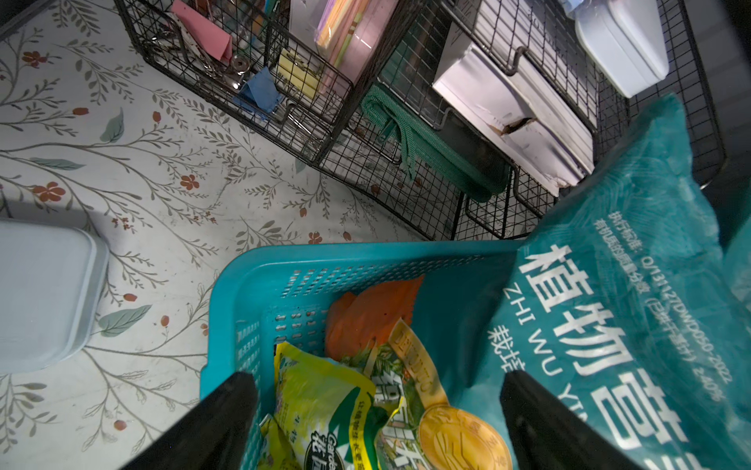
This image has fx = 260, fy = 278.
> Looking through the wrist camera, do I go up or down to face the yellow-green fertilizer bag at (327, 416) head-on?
down
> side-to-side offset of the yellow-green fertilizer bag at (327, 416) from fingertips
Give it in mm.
left by 32
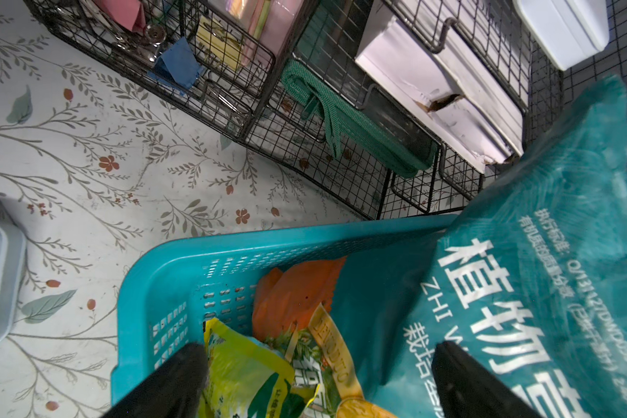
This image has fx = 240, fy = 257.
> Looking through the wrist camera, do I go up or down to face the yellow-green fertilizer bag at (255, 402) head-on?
down
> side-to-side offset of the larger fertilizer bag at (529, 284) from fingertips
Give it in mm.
right by 101
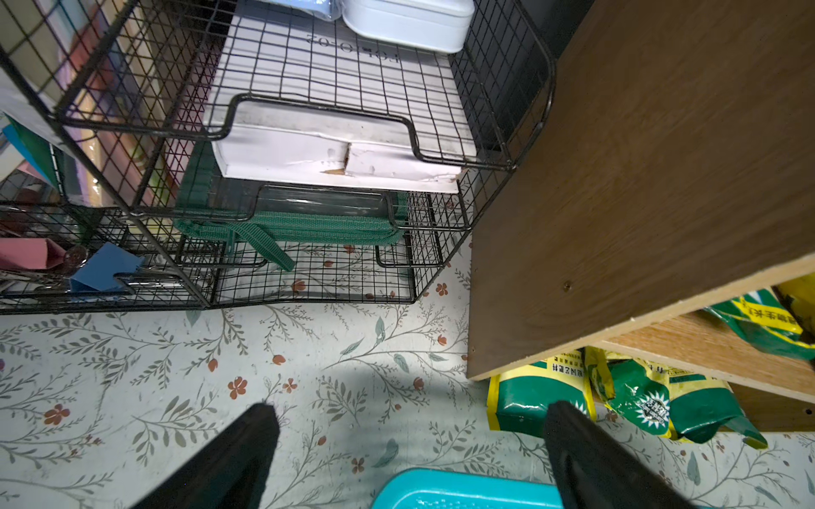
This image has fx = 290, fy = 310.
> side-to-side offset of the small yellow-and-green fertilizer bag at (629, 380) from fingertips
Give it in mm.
right by 222
